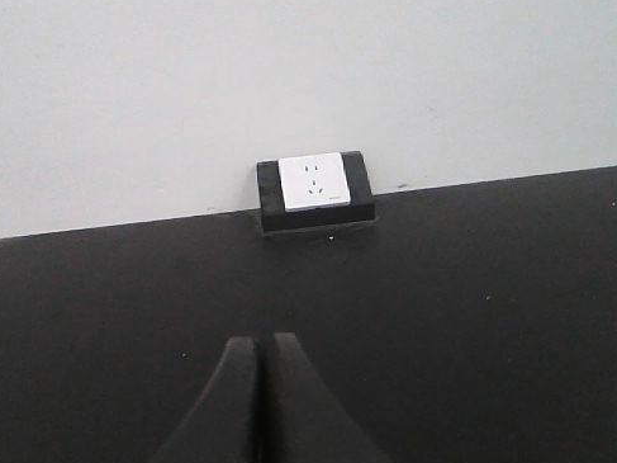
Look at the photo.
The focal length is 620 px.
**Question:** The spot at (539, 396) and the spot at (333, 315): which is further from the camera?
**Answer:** The spot at (333, 315)

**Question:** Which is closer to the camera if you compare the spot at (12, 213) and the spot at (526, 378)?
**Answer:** The spot at (526, 378)

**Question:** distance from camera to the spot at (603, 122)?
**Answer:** 0.879 meters

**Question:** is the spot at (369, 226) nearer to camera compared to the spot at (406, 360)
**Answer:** No

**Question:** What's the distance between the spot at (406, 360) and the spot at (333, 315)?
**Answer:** 0.097 meters

